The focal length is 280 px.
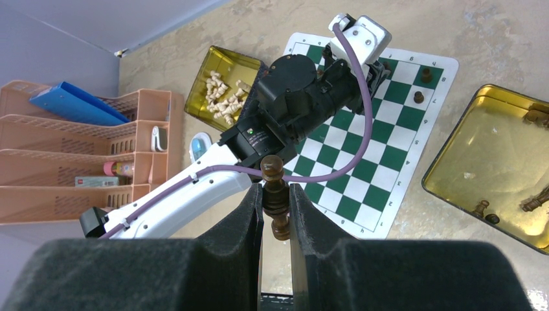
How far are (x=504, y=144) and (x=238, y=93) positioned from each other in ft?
1.640

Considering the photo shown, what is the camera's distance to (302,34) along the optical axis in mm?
600

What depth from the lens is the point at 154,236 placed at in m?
0.354

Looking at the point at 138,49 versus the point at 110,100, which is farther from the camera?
the point at 138,49

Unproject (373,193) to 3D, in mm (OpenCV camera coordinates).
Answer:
(164, 58, 488)

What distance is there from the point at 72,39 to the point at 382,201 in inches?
39.09

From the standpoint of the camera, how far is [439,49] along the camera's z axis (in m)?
0.467

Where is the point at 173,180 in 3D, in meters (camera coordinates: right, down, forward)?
(-0.139, 0.027, 0.368)

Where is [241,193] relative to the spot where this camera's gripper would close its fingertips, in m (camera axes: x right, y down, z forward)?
(-0.083, 0.058, 0.475)

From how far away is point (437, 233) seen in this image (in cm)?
43.5

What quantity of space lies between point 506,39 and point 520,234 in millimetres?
290

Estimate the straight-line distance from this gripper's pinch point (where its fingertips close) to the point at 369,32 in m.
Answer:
0.251

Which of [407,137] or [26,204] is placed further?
[26,204]

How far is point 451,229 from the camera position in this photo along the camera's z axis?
0.427 m

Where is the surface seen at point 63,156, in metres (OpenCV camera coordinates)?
(-0.546, -0.009, 0.701)

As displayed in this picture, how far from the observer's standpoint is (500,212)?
0.401m

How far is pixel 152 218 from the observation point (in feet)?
1.136

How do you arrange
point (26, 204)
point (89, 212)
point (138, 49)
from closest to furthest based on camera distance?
point (89, 212)
point (26, 204)
point (138, 49)

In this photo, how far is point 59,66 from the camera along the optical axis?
809 mm

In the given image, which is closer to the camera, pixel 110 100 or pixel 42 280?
pixel 42 280

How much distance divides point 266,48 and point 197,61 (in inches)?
8.49

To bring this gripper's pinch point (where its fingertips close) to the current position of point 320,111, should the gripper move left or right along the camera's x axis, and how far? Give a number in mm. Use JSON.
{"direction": "right", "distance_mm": 54}

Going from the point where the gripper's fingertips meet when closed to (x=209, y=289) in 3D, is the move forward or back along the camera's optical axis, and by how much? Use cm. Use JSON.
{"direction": "back", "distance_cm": 10.7}

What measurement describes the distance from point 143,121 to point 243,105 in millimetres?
287

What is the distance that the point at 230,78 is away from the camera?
0.683m

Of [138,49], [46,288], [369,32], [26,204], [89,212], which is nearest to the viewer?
[46,288]

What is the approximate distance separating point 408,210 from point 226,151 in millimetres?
310
